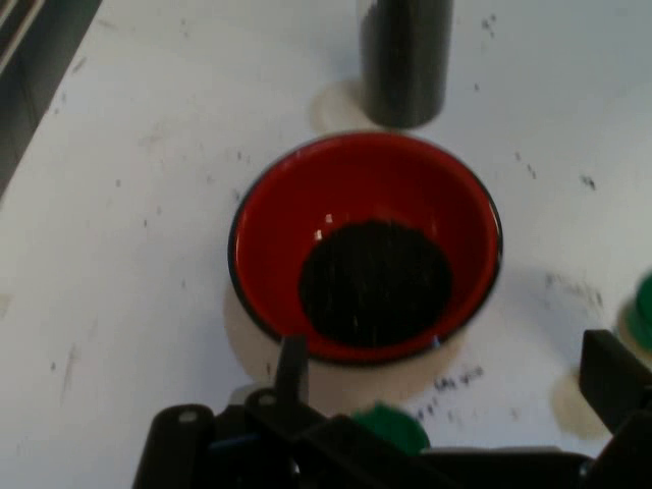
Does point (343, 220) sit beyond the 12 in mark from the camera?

yes

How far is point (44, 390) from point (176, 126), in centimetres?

~22.7 cm

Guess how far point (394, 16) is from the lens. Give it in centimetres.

~39.4 cm

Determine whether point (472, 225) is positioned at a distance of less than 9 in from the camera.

no

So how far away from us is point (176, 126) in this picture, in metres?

~0.505 m

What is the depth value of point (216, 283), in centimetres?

~42.1 cm

